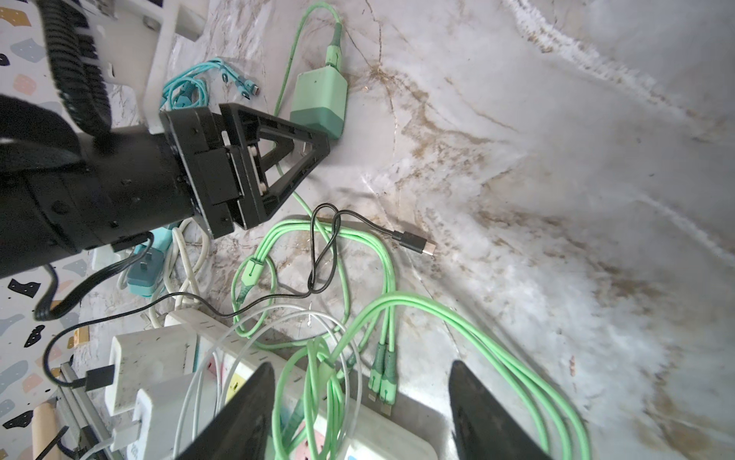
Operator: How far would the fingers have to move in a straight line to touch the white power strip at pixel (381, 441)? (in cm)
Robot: 9.2 cm
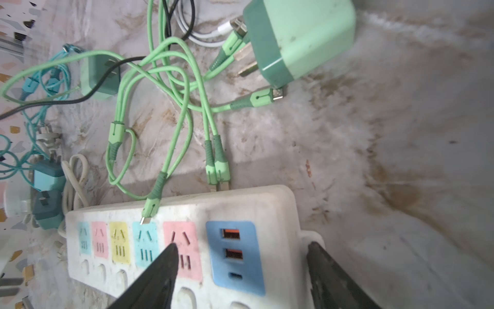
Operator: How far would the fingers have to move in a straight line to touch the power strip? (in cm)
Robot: 1.2 cm
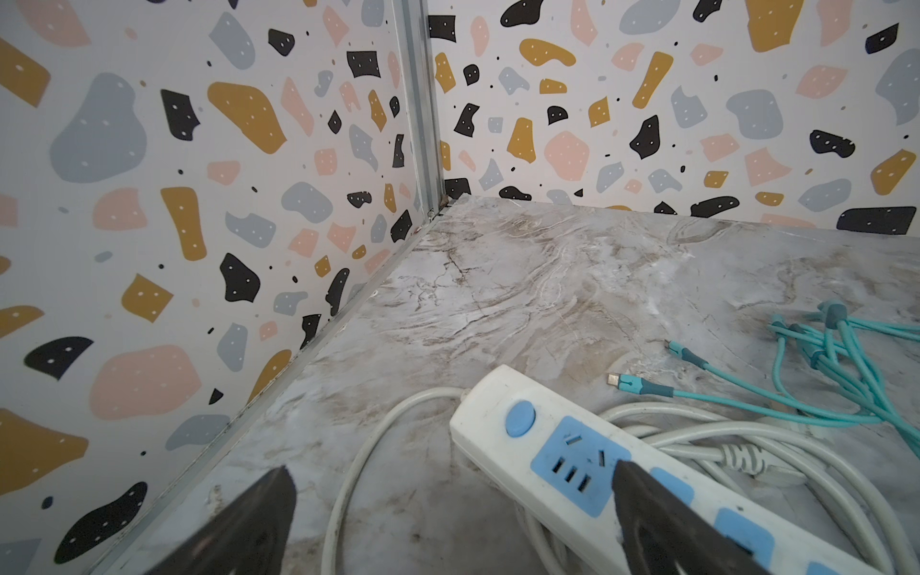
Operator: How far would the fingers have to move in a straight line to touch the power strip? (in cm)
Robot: 7.8 cm
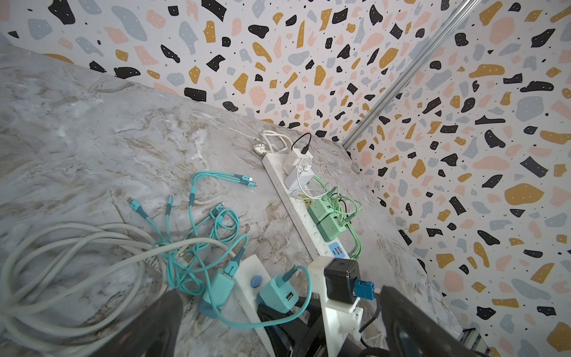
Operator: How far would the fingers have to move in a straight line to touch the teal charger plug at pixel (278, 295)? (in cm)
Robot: 16.7 cm
